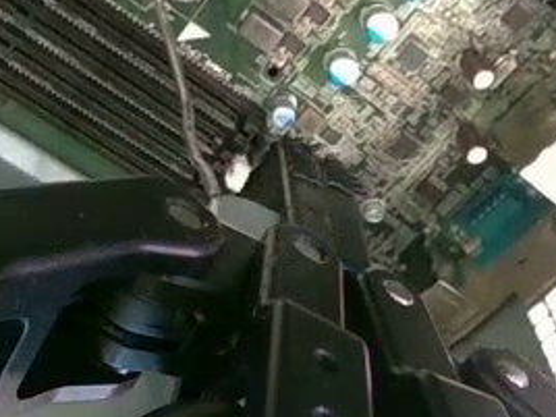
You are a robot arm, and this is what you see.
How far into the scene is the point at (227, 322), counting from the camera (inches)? 4.5 in.
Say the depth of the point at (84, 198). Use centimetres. 10.2 cm.
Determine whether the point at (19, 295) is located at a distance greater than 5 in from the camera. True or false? False.
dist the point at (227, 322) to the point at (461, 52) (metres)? 0.133 m.
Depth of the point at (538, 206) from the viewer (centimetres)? 23.2 cm.
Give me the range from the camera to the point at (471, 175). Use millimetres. 239 mm.
